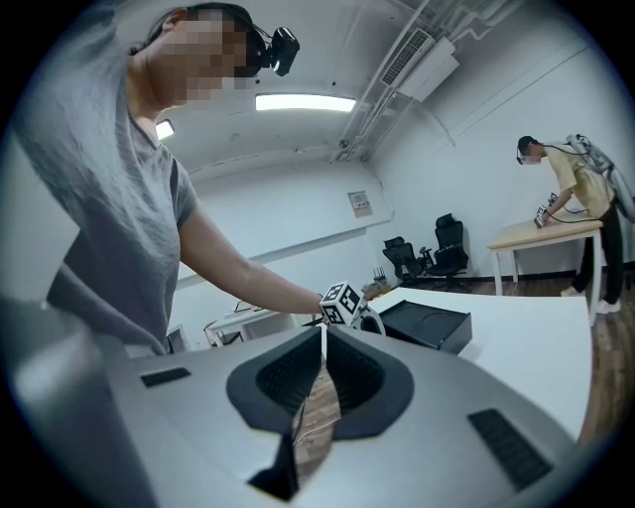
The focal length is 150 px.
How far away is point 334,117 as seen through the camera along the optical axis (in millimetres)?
1951

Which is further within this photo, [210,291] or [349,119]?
[210,291]

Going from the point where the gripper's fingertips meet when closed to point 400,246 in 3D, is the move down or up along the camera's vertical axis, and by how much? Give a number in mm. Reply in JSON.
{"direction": "up", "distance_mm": 156}

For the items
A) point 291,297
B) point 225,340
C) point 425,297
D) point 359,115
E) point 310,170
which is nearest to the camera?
point 291,297

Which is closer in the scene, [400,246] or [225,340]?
[225,340]

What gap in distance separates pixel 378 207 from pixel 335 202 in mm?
936

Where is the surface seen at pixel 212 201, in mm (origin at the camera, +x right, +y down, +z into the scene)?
(-1811, -865, 2138)

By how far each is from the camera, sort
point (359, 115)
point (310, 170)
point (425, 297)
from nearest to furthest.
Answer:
point (425, 297), point (359, 115), point (310, 170)

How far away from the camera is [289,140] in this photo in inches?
85.38

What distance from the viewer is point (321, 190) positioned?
266.6cm

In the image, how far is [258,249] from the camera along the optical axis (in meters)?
2.296

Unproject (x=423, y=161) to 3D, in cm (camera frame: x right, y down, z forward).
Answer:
(162.6, -147.4, 191.5)

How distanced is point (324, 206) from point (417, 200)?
1.644m

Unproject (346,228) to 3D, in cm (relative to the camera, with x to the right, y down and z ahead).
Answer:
(47.1, -45.6, 272.2)

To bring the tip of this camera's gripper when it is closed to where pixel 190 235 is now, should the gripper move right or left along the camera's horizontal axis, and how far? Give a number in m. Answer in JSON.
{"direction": "left", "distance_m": 0.248}

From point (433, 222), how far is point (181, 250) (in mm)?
2908

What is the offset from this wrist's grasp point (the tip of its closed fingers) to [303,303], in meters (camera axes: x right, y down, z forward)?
(-0.038, 0.070, 0.255)

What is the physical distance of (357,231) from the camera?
2.811 metres

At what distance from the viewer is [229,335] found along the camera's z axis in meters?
1.767

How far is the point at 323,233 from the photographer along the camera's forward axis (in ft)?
8.539

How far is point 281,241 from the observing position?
2.401 metres

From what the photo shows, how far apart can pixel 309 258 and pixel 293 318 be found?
3.939 feet

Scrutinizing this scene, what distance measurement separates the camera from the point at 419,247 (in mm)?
2552

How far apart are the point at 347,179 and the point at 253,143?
1.847 m

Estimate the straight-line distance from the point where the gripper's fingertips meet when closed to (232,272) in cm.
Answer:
26.6

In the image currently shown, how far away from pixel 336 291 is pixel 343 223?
2488 millimetres

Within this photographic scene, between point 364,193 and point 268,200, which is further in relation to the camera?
point 364,193
